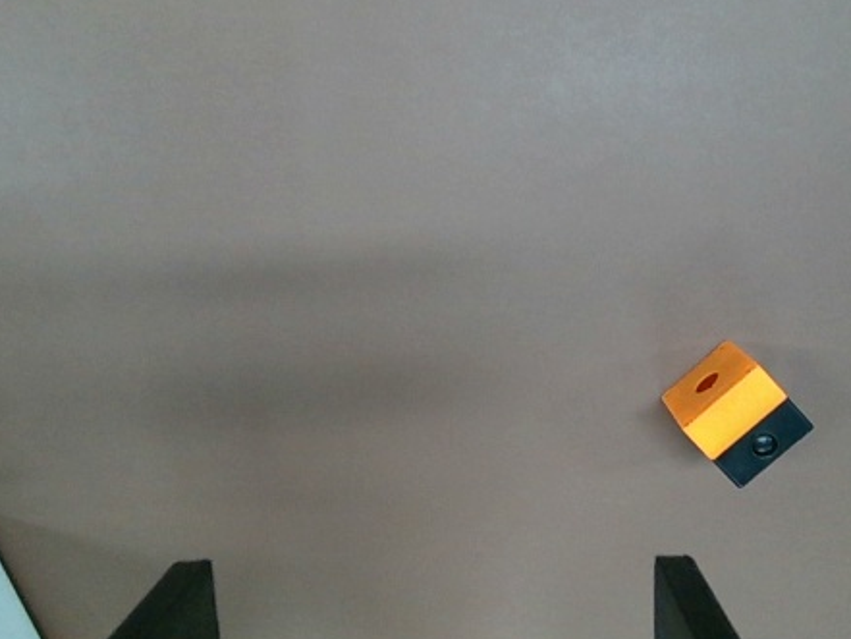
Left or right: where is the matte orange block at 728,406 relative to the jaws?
I'd say right.

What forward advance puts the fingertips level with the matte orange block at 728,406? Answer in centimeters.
Approximately 36.1cm.

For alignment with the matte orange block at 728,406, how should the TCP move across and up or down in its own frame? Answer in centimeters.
Move the gripper 18.8cm to the right and 6.0cm down.

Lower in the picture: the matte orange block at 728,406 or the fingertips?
The fingertips are lower in the picture.

